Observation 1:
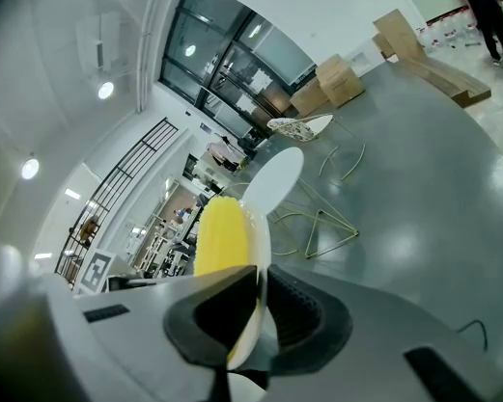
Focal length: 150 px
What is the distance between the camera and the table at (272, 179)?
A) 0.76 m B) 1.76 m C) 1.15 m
A
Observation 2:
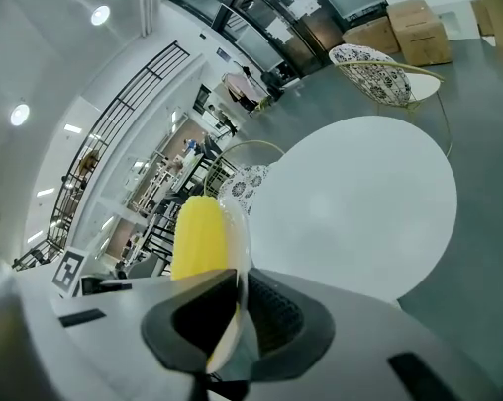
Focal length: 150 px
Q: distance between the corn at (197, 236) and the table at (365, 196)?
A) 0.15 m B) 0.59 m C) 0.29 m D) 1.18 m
C
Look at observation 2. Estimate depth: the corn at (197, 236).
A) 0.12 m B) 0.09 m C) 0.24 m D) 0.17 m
A
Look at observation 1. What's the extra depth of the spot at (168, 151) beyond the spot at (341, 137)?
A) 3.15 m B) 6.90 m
A
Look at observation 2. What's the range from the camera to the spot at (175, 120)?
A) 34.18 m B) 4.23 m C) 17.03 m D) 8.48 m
B
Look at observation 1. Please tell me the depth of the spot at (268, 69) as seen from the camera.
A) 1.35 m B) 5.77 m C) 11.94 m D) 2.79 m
D
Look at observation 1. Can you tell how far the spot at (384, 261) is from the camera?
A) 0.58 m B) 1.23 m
A
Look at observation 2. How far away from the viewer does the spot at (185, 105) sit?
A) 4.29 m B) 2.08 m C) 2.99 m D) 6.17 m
A
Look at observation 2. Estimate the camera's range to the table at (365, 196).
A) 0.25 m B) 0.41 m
A
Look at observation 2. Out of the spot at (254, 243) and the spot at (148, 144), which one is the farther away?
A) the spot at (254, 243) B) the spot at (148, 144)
B
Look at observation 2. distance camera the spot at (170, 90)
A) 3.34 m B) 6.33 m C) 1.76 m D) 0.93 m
A
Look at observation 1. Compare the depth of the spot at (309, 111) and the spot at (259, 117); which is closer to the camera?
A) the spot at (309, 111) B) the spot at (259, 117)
A
